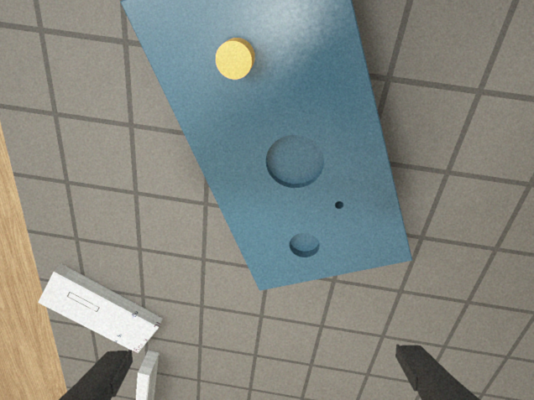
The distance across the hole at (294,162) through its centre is 1 in.
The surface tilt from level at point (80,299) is 0 degrees.
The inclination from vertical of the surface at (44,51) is 90 degrees.
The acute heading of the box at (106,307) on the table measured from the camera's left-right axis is 34 degrees.
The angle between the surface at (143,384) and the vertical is 88 degrees.
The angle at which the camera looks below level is 59 degrees.
